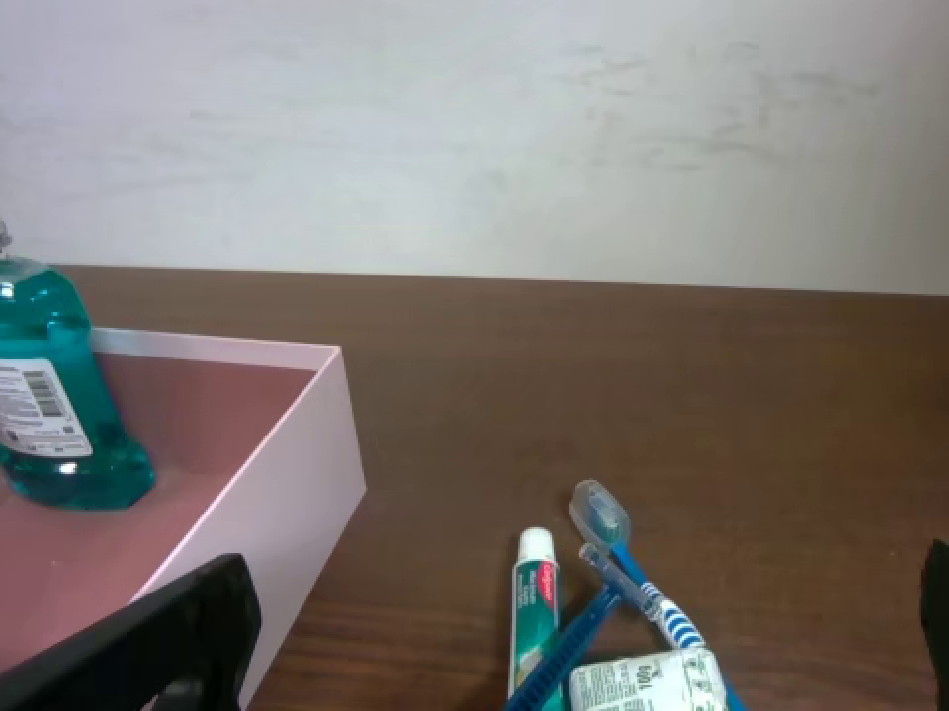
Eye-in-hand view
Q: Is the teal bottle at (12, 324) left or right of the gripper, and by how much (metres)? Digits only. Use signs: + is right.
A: -0.242
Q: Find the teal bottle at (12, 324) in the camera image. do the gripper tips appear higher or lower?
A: lower
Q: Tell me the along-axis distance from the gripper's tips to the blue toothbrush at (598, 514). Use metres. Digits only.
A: 0.187
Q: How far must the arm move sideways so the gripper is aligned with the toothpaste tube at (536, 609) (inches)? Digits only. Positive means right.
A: -0.5
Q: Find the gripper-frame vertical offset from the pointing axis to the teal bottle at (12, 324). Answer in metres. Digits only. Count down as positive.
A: 0.033
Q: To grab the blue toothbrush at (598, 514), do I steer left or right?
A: right
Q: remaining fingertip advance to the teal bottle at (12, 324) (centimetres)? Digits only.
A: 18.4
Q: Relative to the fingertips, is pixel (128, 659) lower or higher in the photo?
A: lower
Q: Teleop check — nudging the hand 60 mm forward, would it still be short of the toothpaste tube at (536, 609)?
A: yes
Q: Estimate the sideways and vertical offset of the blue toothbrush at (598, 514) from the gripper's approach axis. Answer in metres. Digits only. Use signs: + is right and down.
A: [0.016, 0.135]
